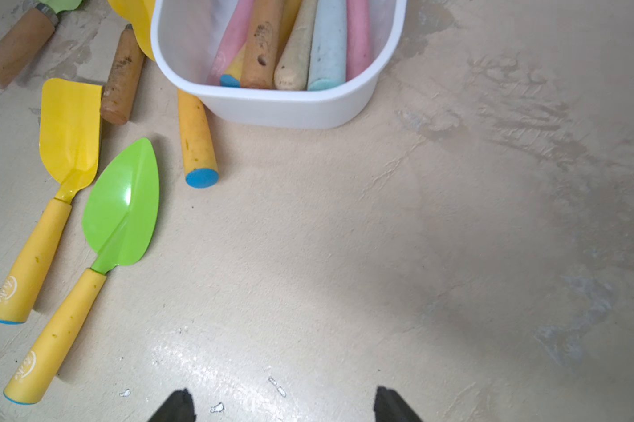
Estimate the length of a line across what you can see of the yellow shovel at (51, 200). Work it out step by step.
Actual size ≈ 19.9 cm
Edge pixels: (23, 321), (80, 83)
Apparent size = √((80 − 23)² + (321 − 83)²) = 245 px
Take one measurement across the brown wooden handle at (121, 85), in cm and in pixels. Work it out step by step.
Actual size ≈ 7.6 cm
Edge pixels: (110, 122), (136, 38)
Apparent size = √((136 − 110)² + (122 − 38)²) = 88 px
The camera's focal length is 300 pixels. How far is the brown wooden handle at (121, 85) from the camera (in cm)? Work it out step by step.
Distance = focal length × actual size ÷ apparent size = 300 × 7.6 ÷ 88 = 25.9 cm
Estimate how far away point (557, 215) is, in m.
0.207
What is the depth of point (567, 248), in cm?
20.3
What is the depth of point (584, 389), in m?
0.191
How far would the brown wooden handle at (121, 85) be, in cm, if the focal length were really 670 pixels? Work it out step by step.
Distance = focal length × actual size ÷ apparent size = 670 × 7.6 ÷ 88 = 57.9 cm
